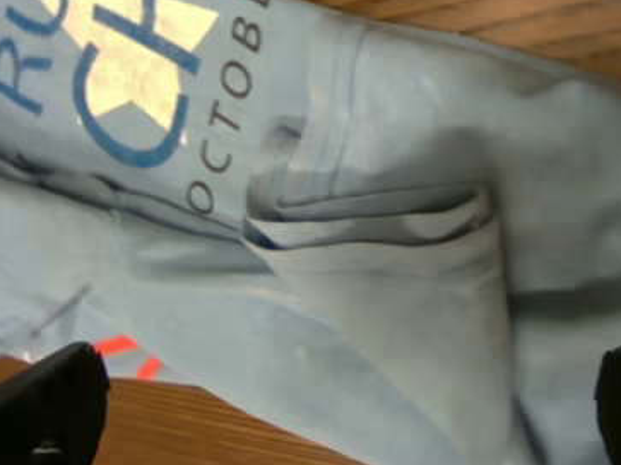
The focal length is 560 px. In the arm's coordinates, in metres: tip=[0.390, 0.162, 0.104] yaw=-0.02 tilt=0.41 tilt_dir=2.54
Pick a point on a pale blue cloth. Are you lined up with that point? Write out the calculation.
Pale blue cloth: at (408, 216)
Spot straight below the gripper: (453, 220)
Gap right in the picture: about -0.016 m
Gap up in the picture: about 0.000 m
Picture right, in the arm's axes = (cos(yaw), sin(yaw)) = (cos(-0.02), sin(-0.02)) = (1.000, -0.020)
Picture up, in the arm's axes = (-sin(yaw), cos(yaw)) = (0.020, 1.000)
Move = gap right * picture right + gap up * picture up = -0.016 * (1.000, -0.020) + 0.000 * (0.020, 1.000) = (-0.016, 0.000) m
Target = tip + move = (0.390, 0.162) + (-0.016, 0.000) = (0.374, 0.162) m
Distance to move = sqrt((-0.016)^2 + 0.000^2) = 0.016 m
Lined up (within 0.02 m)? 0.016 < 0.02, so yes
